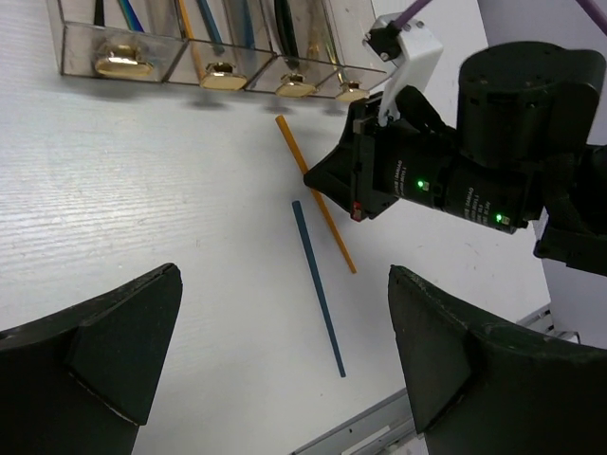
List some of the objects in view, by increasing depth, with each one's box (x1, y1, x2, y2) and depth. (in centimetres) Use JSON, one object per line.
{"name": "clear plastic organizer", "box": [47, 0, 186, 82], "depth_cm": 25.9}
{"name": "clear plastic organizer", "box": [170, 0, 275, 91], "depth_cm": 29.1}
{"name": "orange stick", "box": [178, 0, 206, 82], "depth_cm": 30.1}
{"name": "blue stick", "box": [197, 0, 225, 55], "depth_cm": 35.6}
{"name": "blue stick", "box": [292, 201, 346, 377], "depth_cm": 38.2}
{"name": "blue stick", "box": [243, 0, 255, 49], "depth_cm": 38.4}
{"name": "black stick", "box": [274, 0, 299, 70], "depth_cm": 39.6}
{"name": "clear plastic organizer", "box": [249, 0, 387, 101], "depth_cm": 43.9}

